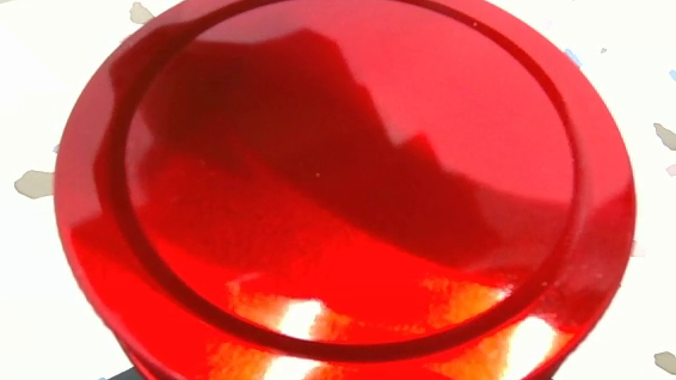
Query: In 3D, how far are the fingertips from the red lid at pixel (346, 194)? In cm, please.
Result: around 10.2cm
